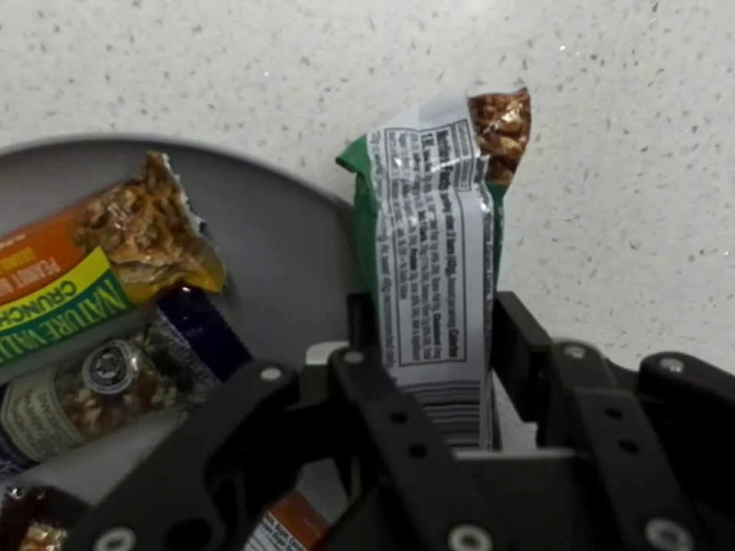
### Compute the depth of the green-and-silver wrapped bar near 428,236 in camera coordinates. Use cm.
Approx. 14.7 centimetres.

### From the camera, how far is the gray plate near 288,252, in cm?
Approx. 20.6 centimetres.

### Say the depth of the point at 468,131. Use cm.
Approx. 14.8 centimetres.

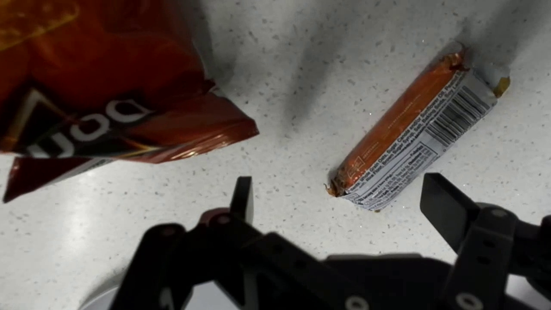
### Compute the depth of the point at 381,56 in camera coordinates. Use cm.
Approx. 18.5 centimetres.

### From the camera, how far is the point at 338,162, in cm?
Approx. 21.8 centimetres.

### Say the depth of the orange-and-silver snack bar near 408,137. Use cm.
Approx. 18.4 centimetres.

